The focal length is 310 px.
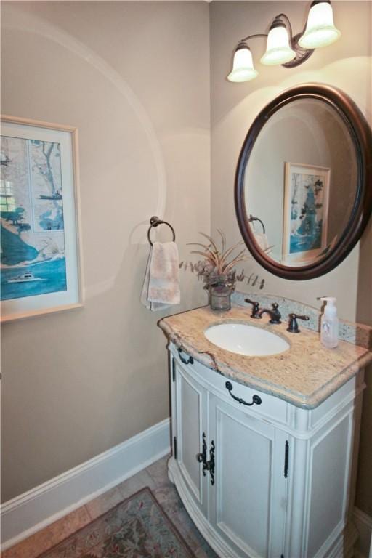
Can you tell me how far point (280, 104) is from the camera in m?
1.39

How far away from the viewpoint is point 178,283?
1.62 m

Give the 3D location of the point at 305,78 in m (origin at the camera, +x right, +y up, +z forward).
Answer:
(0.50, 0.84, 1.29)

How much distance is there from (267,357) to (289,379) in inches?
6.2

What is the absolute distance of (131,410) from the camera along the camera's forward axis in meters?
1.71

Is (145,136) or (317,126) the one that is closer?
(317,126)

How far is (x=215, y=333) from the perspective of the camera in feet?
4.84

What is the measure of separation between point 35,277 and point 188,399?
839mm

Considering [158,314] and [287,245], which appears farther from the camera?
[158,314]

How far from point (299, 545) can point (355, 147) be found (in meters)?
1.38

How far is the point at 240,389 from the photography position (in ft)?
3.43

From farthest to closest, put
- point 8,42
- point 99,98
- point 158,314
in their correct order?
point 158,314, point 99,98, point 8,42

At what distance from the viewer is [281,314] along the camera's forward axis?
1.48 m

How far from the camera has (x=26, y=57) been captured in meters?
1.18

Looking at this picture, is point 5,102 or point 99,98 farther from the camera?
point 99,98

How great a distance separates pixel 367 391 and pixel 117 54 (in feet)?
5.91

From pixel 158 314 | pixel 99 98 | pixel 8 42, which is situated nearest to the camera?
pixel 8 42

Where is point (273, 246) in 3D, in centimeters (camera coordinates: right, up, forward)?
(43, 16, 151)

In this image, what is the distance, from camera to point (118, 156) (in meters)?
1.46

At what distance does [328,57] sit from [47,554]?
2367mm

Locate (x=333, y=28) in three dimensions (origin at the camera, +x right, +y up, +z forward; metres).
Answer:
(0.51, 0.87, 1.07)

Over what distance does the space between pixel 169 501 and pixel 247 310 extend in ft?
3.43

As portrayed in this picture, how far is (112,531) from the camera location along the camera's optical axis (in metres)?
1.42
